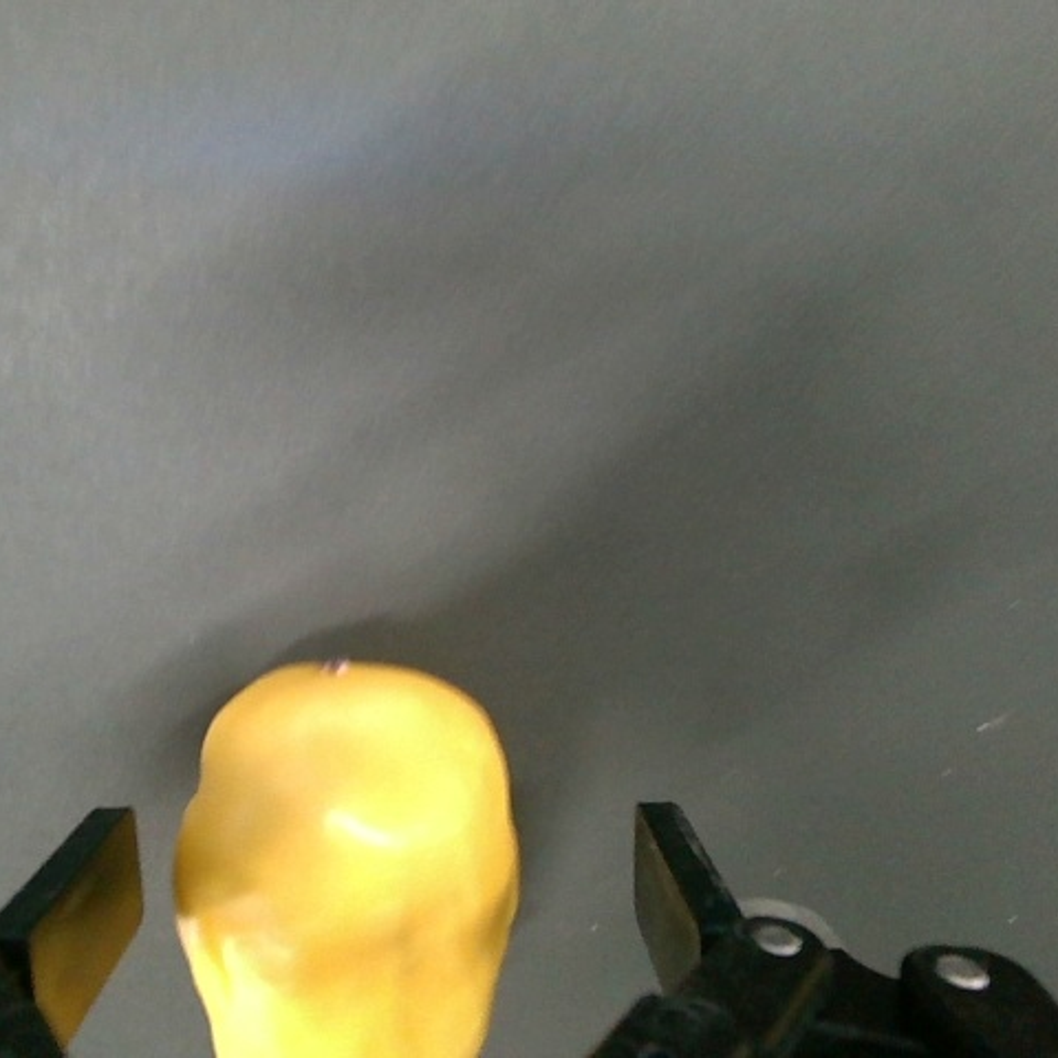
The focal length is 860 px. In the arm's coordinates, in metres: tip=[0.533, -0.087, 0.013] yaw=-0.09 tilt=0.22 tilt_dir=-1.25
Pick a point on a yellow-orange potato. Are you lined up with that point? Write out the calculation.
Yellow-orange potato: at (351, 847)
Spot straight below the gripper: (389, 861)
Offset right in the image ~ -0.006 m
Offset up in the image ~ 0.020 m
Image right, in the arm's axes = (cos(yaw), sin(yaw)) = (cos(-0.09), sin(-0.09)) = (0.996, -0.090)
Image up, in the arm's axes = (-sin(yaw), cos(yaw)) = (0.090, 0.996)
Move = offset right * image right + offset up * image up = -0.006 * (0.996, -0.090) + 0.020 * (0.090, 0.996) = (-0.004, 0.020) m
New position = tip + move = (0.533, -0.087) + (-0.004, 0.020) = (0.529, -0.067) m
Distance to move = sqrt((-0.004)**2 + 0.020**2) = 0.02040 m
Lined up (within 0.02 m)? 0.02040 >= 0.02, so no
